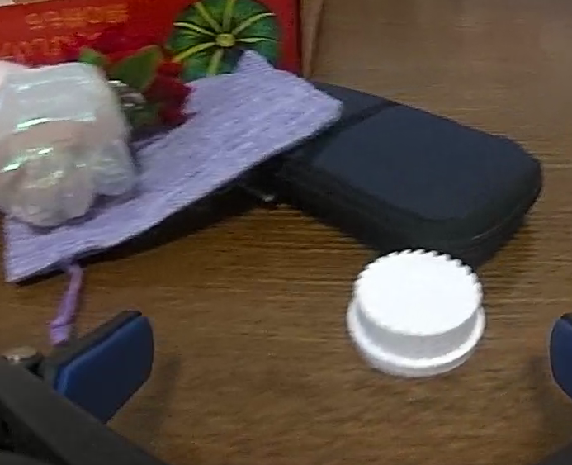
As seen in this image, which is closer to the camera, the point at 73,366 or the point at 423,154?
the point at 73,366

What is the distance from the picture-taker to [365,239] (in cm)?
21.9

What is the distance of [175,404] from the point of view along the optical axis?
0.174 m

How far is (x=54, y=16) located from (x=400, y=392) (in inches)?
9.97

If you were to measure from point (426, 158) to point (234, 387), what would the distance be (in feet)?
0.344

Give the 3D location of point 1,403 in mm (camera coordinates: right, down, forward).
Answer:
(-41, 25, 79)

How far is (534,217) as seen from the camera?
0.229 meters

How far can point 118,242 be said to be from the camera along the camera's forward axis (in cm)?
21.8

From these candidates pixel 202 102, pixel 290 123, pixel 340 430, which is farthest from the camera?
pixel 202 102

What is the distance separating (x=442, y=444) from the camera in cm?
15.5

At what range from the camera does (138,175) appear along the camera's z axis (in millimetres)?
252

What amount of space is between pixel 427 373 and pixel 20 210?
0.159m

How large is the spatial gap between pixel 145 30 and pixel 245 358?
0.187 metres

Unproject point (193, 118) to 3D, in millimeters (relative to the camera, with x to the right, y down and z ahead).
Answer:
(-42, -50, 269)

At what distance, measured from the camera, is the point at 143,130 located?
0.264 m

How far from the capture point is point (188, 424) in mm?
168

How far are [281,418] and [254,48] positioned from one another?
194mm

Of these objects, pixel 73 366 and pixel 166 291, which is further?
pixel 166 291

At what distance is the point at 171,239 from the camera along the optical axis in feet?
0.780

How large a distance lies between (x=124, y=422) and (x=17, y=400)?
3.81 inches

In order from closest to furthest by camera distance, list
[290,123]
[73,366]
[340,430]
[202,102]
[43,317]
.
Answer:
[73,366]
[340,430]
[43,317]
[290,123]
[202,102]

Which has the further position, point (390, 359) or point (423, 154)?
point (423, 154)

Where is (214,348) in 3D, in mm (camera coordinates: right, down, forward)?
(-23, 37, 192)
